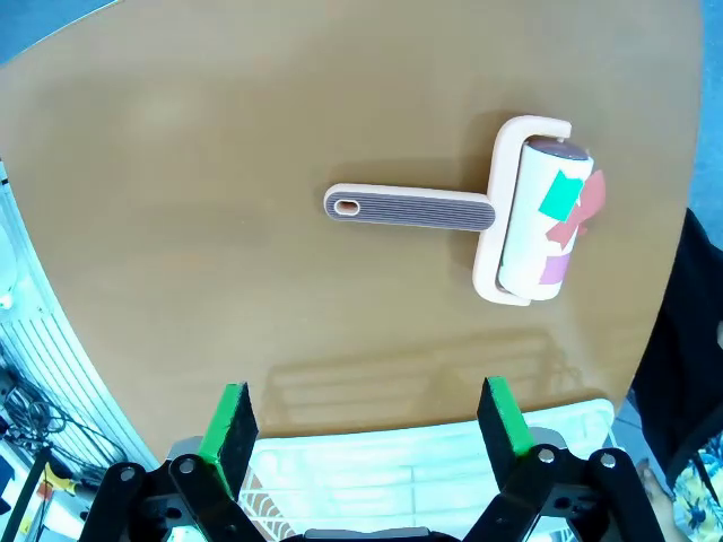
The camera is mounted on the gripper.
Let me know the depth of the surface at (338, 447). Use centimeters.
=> approximately 41.7 cm
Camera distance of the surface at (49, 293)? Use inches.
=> approximately 15.9 in
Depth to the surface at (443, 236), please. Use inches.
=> approximately 11.6 in
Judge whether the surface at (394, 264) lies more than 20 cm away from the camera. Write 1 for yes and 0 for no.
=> 1
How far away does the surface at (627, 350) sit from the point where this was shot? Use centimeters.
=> approximately 35.3 cm
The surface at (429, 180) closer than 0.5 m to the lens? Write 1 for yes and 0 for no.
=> 1
